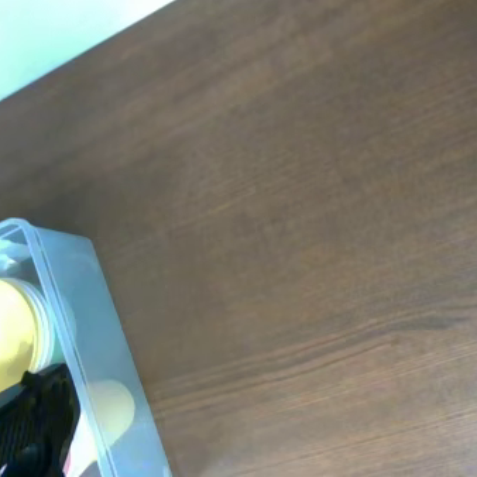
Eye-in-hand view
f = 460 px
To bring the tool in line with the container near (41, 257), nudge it left.
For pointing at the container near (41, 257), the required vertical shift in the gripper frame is down.
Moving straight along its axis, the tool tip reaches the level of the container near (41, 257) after 28.4 centimeters.
